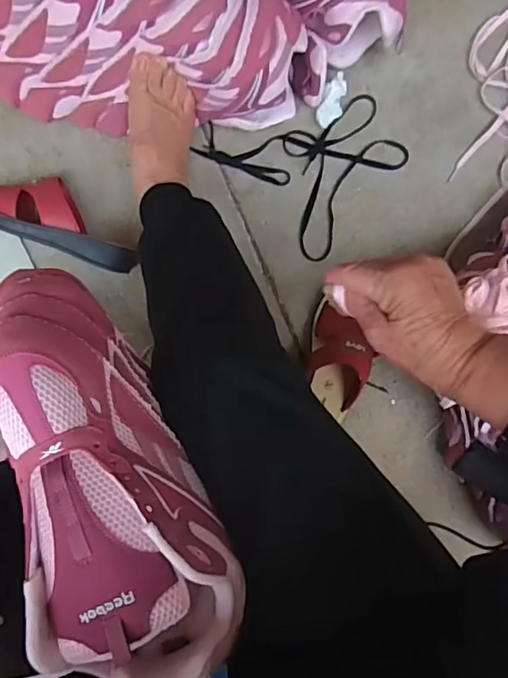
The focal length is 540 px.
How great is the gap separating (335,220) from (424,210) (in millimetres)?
115

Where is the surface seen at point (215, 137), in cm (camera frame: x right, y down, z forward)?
(-5.1, -26.5, 72.1)

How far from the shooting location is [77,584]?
0.993 feet

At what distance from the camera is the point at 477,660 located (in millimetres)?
308

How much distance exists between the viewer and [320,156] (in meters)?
0.721

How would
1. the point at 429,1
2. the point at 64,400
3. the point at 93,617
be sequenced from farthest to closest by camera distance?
the point at 429,1
the point at 64,400
the point at 93,617

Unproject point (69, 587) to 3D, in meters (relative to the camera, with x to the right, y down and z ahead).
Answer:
(-0.107, 0.143, 0.305)

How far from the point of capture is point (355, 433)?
734 mm

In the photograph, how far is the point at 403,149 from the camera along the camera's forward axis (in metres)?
0.721

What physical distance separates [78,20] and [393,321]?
0.494 metres

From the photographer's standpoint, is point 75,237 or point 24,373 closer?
point 24,373

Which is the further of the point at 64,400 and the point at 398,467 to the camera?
the point at 398,467

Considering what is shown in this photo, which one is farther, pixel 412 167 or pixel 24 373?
pixel 412 167

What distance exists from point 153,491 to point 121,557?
4.2 cm

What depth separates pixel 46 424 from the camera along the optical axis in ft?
1.073

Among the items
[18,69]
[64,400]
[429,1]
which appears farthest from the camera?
[429,1]

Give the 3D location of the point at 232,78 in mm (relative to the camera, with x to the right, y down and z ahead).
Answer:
(-23, -278, 589)

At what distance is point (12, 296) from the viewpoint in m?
0.382

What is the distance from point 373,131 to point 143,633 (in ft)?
2.100

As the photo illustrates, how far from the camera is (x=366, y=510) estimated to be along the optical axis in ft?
1.178

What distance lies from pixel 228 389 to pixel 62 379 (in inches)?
4.76

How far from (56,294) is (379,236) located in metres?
0.466

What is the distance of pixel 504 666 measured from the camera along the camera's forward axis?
31.1 cm
